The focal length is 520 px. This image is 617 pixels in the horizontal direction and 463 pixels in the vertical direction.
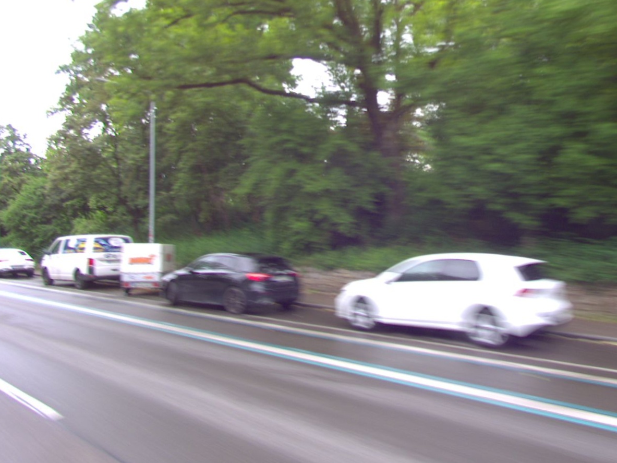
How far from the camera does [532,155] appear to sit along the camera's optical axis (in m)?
10.7

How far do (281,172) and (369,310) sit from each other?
7.74 meters

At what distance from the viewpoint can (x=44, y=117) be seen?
5910 cm

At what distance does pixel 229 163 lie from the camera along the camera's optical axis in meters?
24.1

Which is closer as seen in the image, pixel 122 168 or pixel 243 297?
pixel 243 297

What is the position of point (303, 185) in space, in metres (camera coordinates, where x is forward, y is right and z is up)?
(16.47, -0.11, 1.42)

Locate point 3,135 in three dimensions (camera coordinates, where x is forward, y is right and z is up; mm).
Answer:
(55487, -29703, 9157)

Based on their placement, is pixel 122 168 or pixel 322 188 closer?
pixel 322 188

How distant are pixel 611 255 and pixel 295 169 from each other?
9.66 metres

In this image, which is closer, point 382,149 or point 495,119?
point 495,119

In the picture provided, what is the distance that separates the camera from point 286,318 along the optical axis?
1233 centimetres

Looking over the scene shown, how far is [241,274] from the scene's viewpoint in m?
12.4

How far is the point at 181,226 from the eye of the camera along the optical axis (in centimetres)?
2564

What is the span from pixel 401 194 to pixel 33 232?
2639 cm

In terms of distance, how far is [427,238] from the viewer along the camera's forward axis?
1644cm

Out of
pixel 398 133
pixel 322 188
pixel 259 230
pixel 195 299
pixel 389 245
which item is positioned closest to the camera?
pixel 195 299

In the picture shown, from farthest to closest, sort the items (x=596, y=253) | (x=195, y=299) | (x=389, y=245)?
(x=389, y=245) > (x=195, y=299) > (x=596, y=253)

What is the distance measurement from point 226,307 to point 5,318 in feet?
15.5

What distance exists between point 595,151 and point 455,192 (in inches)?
137

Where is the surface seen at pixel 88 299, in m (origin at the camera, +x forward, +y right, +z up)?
(17.37, -6.83, -2.07)

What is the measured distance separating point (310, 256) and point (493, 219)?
6546 millimetres

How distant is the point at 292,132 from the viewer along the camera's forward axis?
55.6 feet

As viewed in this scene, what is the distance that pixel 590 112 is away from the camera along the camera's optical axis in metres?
10.2
